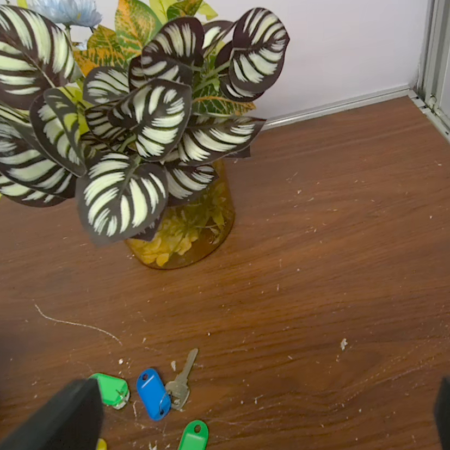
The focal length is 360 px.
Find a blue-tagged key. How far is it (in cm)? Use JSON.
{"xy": [155, 398], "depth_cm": 34.1}
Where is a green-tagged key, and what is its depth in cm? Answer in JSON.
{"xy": [195, 434], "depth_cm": 31.6}
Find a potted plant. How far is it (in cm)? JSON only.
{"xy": [119, 119], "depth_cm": 23.9}
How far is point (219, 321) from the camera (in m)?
0.390
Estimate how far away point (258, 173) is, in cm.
55.1
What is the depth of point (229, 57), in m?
0.292
